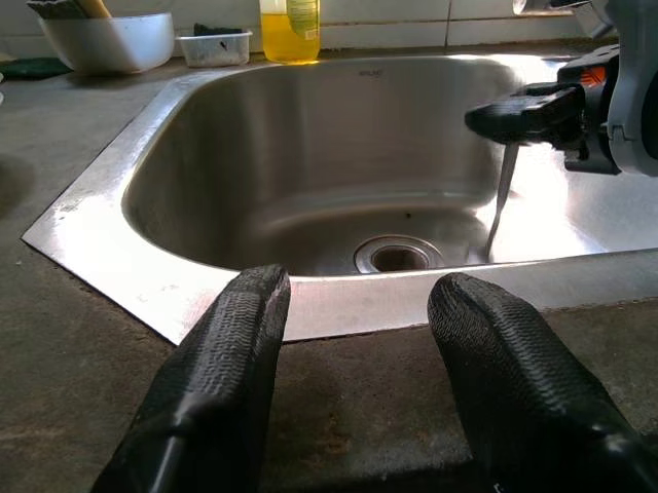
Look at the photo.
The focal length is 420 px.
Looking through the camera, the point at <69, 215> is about 6.8 inches away.
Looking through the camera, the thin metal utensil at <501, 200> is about 21.8 inches away.
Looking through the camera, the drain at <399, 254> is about 20.4 inches away.
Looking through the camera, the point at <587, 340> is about 4.1 inches away.
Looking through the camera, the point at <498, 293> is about 3.2 inches away.
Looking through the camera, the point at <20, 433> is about 3.4 inches away.
